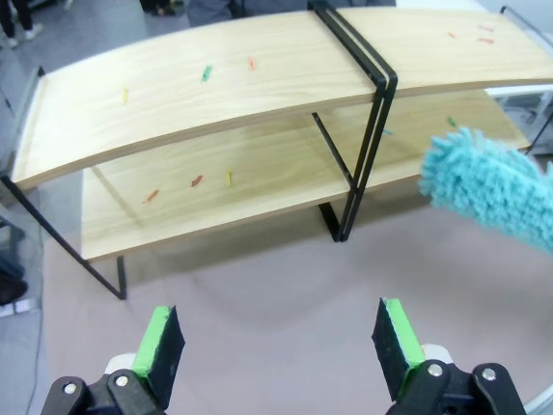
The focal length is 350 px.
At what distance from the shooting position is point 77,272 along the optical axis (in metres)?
0.60

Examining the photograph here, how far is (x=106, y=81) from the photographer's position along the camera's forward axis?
0.37 meters

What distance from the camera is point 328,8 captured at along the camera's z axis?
1.398 feet

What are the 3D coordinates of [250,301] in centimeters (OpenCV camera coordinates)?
(-4.3, 15.8, 57.2)

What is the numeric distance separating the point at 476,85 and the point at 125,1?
10.428 ft

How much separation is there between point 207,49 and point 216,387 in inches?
19.15

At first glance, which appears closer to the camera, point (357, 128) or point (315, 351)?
point (315, 351)

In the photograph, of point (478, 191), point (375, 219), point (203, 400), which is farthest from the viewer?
point (375, 219)

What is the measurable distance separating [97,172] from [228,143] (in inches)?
8.76

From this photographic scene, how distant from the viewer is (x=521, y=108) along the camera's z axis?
1.42 meters

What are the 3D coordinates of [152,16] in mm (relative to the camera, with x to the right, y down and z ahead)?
(-947, -1473, 2306)

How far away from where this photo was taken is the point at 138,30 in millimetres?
2197

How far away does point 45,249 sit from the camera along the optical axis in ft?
2.05

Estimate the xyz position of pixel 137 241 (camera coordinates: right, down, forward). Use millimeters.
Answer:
(-191, 46, 454)

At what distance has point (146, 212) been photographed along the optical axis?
1.576ft

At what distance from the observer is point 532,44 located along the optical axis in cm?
44.4

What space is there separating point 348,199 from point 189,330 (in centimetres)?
33.3

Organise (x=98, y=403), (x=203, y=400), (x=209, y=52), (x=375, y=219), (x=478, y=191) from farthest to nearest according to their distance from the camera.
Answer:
(x=375, y=219), (x=203, y=400), (x=209, y=52), (x=478, y=191), (x=98, y=403)

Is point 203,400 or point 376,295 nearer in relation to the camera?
point 203,400

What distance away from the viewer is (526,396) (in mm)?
457

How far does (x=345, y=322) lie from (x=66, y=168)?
0.47 meters

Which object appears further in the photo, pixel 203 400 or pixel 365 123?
pixel 365 123

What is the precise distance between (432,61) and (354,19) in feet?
0.41
